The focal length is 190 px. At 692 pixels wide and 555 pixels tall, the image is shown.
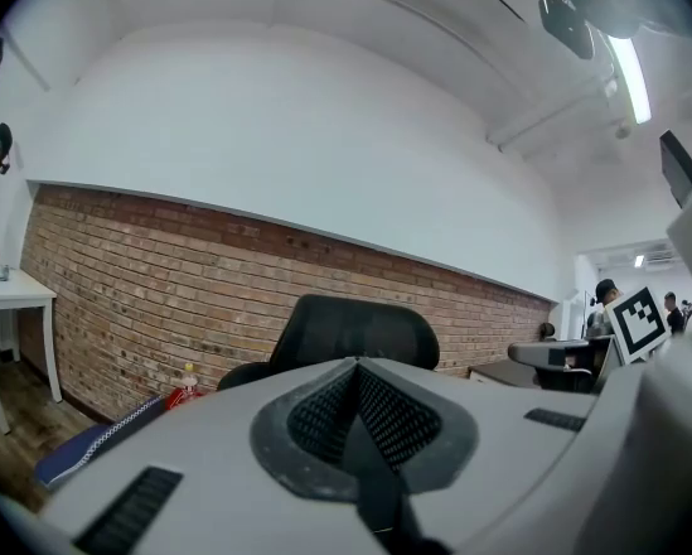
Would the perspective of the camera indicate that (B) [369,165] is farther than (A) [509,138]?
No

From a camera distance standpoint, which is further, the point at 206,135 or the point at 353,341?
the point at 206,135

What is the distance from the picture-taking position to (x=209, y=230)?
77.6 cm

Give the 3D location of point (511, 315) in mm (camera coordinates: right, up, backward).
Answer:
(1530, -379, -1417)

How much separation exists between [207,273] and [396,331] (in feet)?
2.792

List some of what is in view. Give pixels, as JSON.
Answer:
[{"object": "black strap", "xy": [374, 482]}]

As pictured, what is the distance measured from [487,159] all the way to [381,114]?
1.014 metres

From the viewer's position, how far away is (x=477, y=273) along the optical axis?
1095 millimetres

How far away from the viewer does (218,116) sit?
65.1cm

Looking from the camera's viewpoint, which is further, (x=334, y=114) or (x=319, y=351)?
(x=334, y=114)

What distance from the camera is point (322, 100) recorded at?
0.803 m

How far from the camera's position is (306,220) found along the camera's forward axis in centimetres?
78.9

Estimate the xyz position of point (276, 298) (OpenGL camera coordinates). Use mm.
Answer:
(-325, -99, -866)

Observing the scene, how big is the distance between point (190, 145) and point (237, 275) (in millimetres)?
661

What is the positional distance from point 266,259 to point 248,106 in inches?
31.39

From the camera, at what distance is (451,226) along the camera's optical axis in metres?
1.031

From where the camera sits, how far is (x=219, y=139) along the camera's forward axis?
66.4 centimetres

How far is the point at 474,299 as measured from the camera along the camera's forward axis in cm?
124.7
